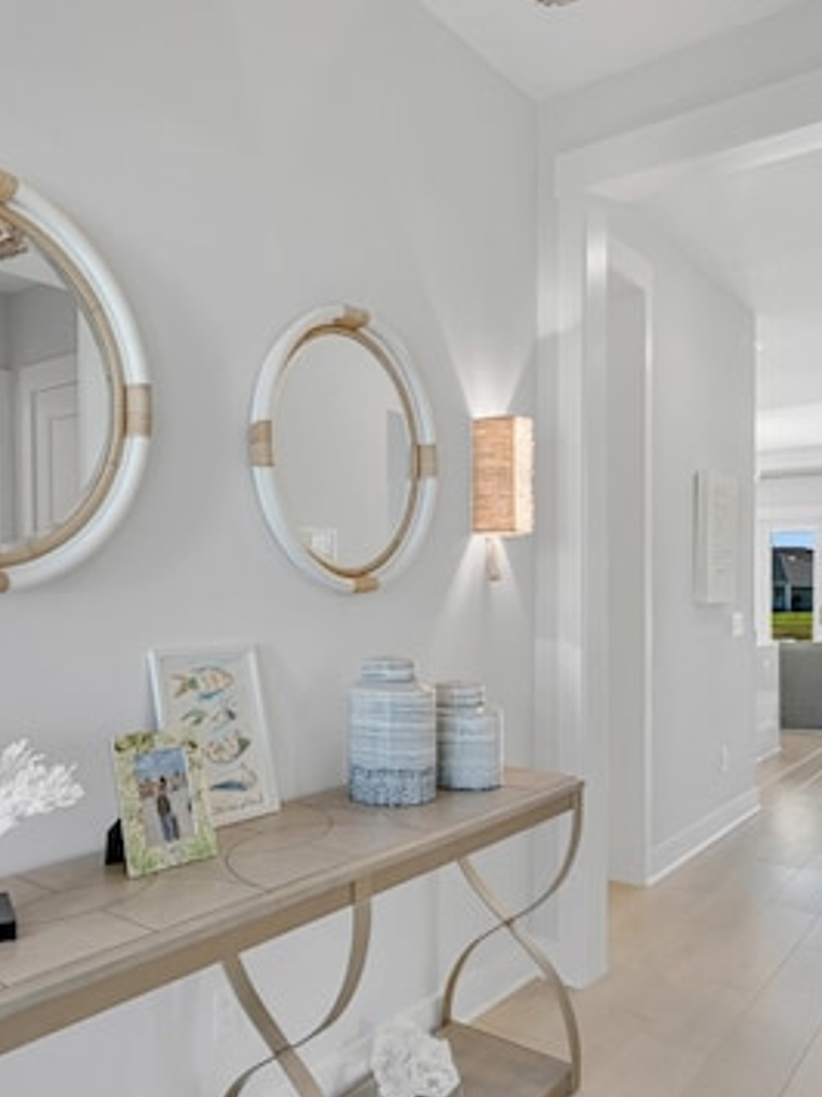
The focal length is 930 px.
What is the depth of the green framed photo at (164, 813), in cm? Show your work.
Edge pixels: (156, 732), (172, 868)
Actual size ≈ 23.4 cm
Apparent size = √((172 - 156)² + (868 - 732)²) = 137 px
Depth = focal length × actual size / apparent size = 930 × 23.4 / 137 = 158.8 cm
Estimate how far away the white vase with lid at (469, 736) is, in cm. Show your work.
Edge pixels: (467, 683), (470, 792)
Actual size ≈ 24.8 cm
Apparent size = √((470 - 467)² + (792 - 683)²) = 109 px
Depth = focal length × actual size / apparent size = 930 × 24.8 / 109 = 211.6 cm
